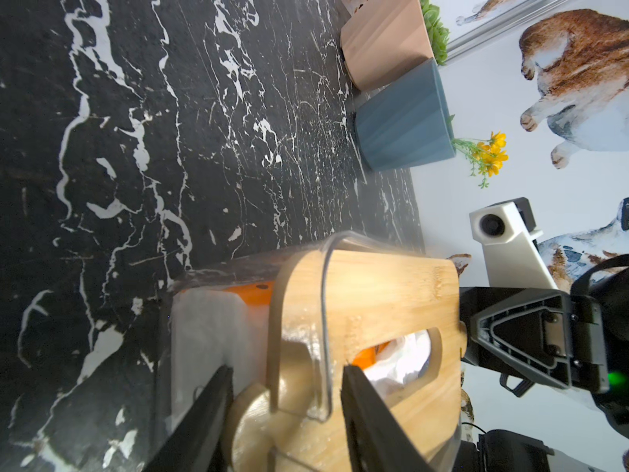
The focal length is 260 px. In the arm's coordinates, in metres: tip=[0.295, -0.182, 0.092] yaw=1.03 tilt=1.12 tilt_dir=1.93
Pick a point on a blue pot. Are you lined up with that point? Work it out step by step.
Blue pot: pixel (403, 128)
Going straight down, the gripper lands at: (292, 380)
Gap right in the image ≈ 0.257 m
Gap up in the image ≈ 0.258 m
Image right, in the arm's axes = (cos(yaw), sin(yaw)) = (cos(1.03), sin(1.03)) = (0.515, 0.857)
Image up, in the arm's axes = (-sin(yaw), cos(yaw)) = (-0.857, 0.515)
Move = gap right × image right + gap up × image up = 0.257 × (0.515, 0.857) + 0.258 × (-0.857, 0.515) = (-0.089, 0.353) m
Target = tip + move = (0.295, -0.182) + (-0.089, 0.353) = (0.206, 0.171) m
Distance to move = √((-0.089)² + 0.353²) = 0.364 m
Lined up (within 0.02 m)? 0.364 ≥ 0.02, so no
